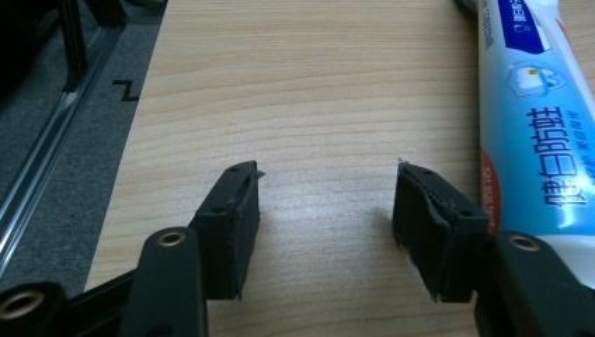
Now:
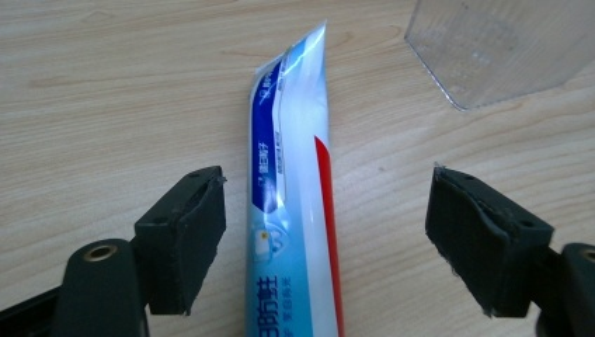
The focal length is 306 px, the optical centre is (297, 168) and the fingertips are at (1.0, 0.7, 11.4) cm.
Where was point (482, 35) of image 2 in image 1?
out of view
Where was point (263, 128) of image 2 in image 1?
out of view
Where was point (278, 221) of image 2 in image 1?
[549, 62]
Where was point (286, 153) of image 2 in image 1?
[538, 11]
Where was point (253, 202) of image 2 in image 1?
[507, 46]
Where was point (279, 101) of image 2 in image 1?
out of view
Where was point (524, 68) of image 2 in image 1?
out of view
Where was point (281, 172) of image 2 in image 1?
[539, 25]
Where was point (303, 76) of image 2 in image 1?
out of view
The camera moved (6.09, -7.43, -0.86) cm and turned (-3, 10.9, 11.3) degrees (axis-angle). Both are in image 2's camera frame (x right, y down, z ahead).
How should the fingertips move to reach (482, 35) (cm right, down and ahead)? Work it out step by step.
Match in image 1: out of view, so can't triangulate
Depth ≈ 16.7 cm
Right of the camera ≈ 10.2 cm
Down from the camera ≈ -7.4 cm
From the fingertips = (right, down, depth) - fingertips = (10.2, -7.4, 16.7) - (1.0, 0.7, 11.4) = (9.2, -8.1, 5.3) cm
Would closing now pinch that exact spot? no
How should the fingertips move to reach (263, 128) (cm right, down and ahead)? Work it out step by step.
Match in image 1: out of view, so can't triangulate
Depth ≈ 13.9 cm
Right of the camera = (x - centre x) × depth / focal length = (263 - 297) × 13.9 / 306 = -1.5 cm
Down from the camera = (y - centre y) × depth / focal length = (128 - 168) × 13.9 / 306 = -1.8 cm
From the fingertips = (right, down, depth) - fingertips = (-1.5, -1.8, 13.9) - (1.0, 0.7, 11.4) = (-2.5, -2.5, 2.5) cm
Would closing now pinch that exact spot? no
